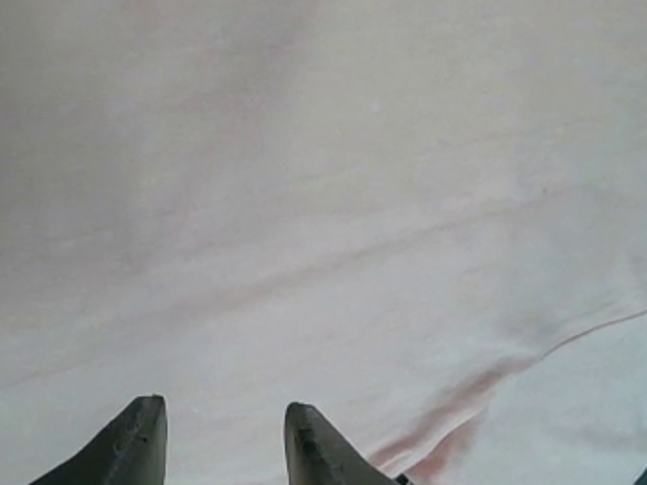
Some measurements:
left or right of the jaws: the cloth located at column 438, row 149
Right

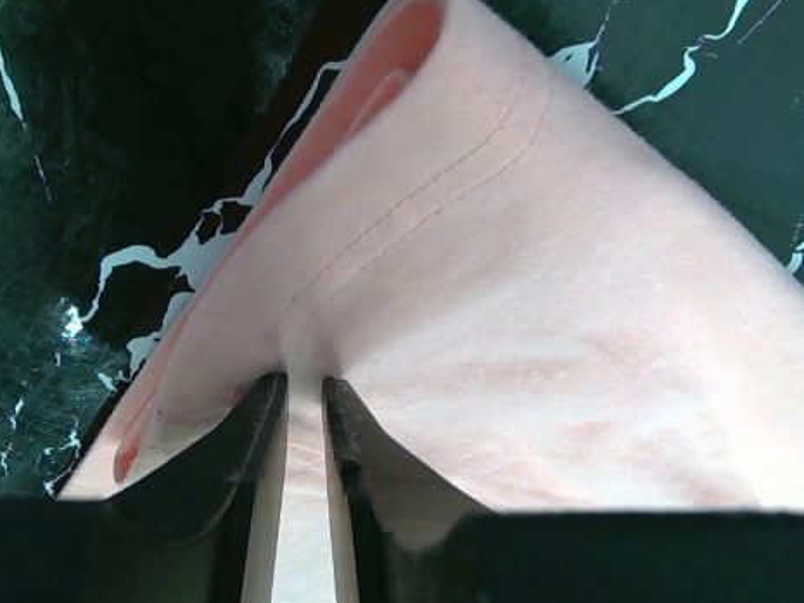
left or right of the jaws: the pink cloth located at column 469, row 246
Right

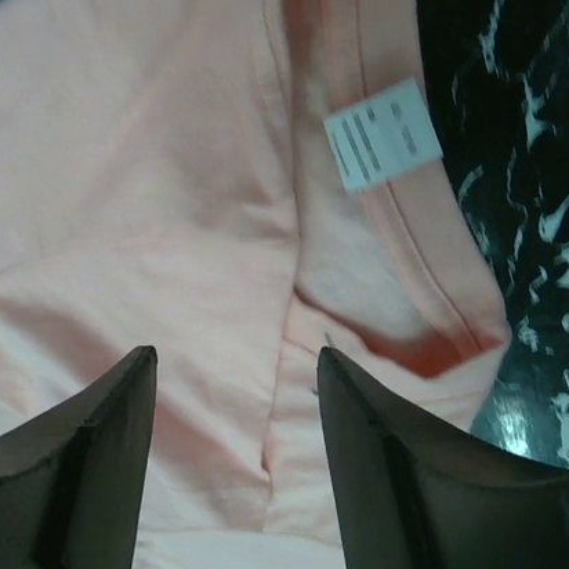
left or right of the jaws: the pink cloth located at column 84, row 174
Left

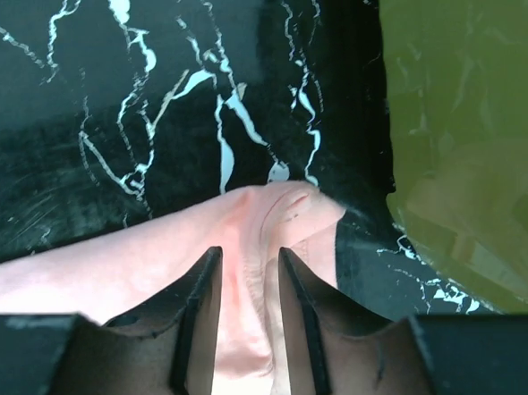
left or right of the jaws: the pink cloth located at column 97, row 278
Left

